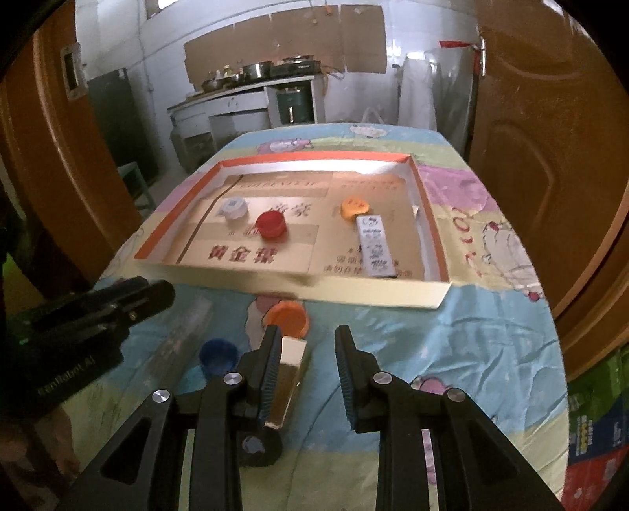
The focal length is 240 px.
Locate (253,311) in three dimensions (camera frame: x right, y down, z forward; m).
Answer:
(-0.046, 0.035, 0.191)

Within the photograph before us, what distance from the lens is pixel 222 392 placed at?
0.221 feet

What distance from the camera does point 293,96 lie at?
139.1 centimetres

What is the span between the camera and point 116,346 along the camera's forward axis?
0.253ft

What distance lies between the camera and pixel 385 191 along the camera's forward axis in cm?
28.0

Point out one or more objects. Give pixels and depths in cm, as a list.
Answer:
- cartoon-print tablecloth (463, 346): 14.7 cm
- orange cap (287, 317): 17.4 cm
- blue cap (219, 355): 16.1 cm
- white printed rectangular box (375, 245): 20.6 cm
- gold rectangular box (289, 377): 13.7 cm

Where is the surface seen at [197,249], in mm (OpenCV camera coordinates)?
(-127, -22, 251)

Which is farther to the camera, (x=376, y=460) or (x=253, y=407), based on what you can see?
(x=376, y=460)

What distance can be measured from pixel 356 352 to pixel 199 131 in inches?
81.99

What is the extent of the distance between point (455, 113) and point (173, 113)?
2071mm

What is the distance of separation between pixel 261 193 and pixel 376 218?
159 millimetres

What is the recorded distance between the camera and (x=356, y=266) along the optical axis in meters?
0.210

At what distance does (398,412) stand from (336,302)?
13.3 centimetres

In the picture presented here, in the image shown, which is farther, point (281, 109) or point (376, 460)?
point (281, 109)

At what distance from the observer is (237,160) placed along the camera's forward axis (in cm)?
34.7

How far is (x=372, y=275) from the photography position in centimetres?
18.6

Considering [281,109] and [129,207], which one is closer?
[129,207]

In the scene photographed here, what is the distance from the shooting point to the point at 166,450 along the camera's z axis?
4.3 cm
